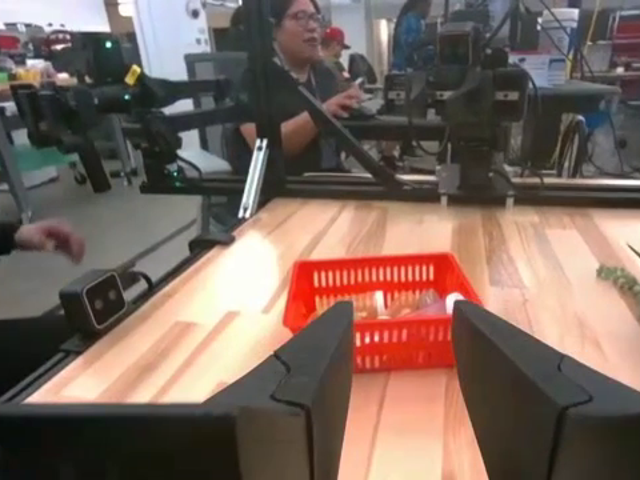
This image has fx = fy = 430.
Looking at the point at <291, 402> and the point at <102, 236>, the camera sits closer to the point at <291, 402>.
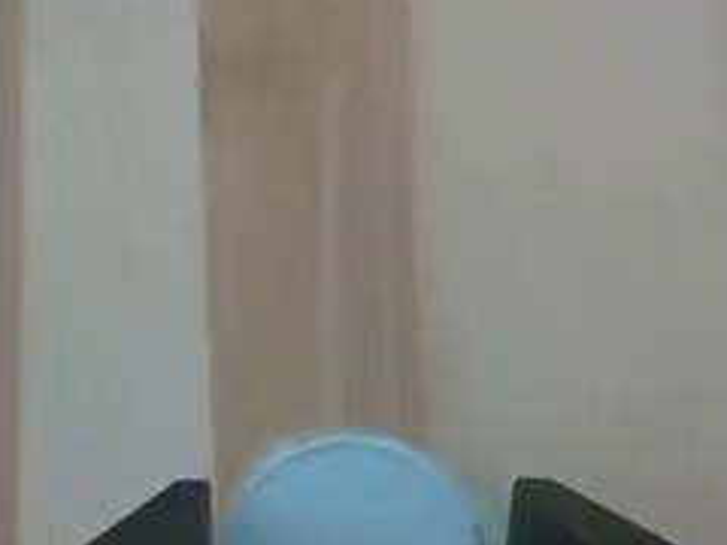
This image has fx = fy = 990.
Looking at the point at <216, 495> and the point at <31, 10>, the camera sits closer to the point at <216, 495>.
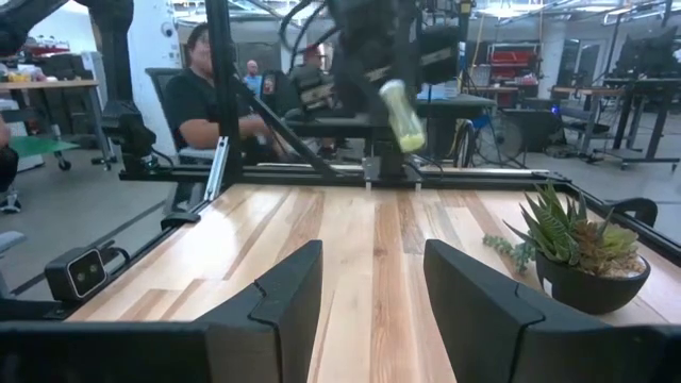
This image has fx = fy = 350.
Looking at the point at <121, 311> and the point at <601, 136>, the camera sits closer to the point at <121, 311>.
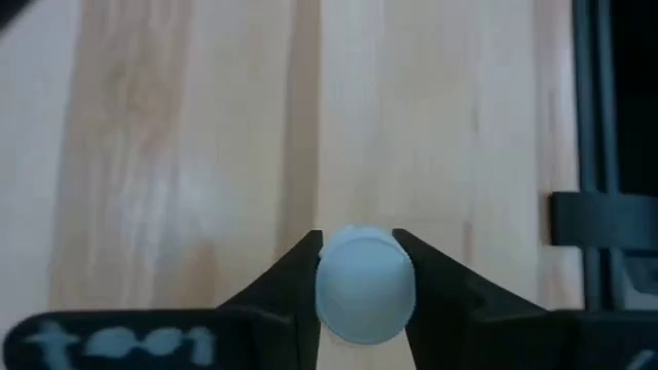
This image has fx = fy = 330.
Looking at the point at <425, 282> and the point at <547, 198>, the camera sits closer to the point at <425, 282>.
